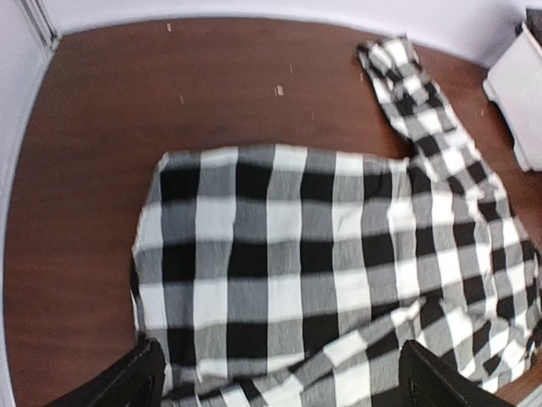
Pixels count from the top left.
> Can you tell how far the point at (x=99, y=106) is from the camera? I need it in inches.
roughly 11.9 inches
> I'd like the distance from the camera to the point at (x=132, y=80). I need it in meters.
roughly 0.321 meters
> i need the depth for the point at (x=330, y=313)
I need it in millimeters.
roughly 274 millimeters
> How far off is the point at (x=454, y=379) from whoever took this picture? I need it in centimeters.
roughly 6.0 centimeters
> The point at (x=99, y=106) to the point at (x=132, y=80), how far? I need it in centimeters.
roughly 5.6 centimeters
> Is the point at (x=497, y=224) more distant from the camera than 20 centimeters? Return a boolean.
true
